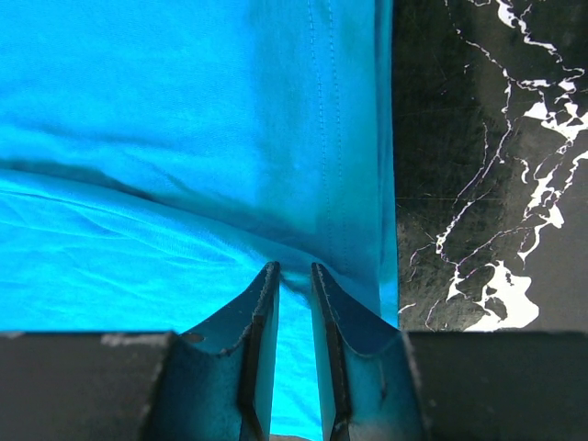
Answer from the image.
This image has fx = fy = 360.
Q: What's the extra depth of pixel 36,211 beyond pixel 386,85? I need it in centimeters.
A: 6.4
Q: Would you say pixel 288,104 is behind pixel 247,243, depth-wise, from the camera's view? Answer yes or no.
A: no
Q: Compute the norm of the vector from pixel 232,184 to pixel 247,243. I need it in centimeters.
A: 2.9
Q: the depth at pixel 232,184? I need it in centimeters.
A: 15.9
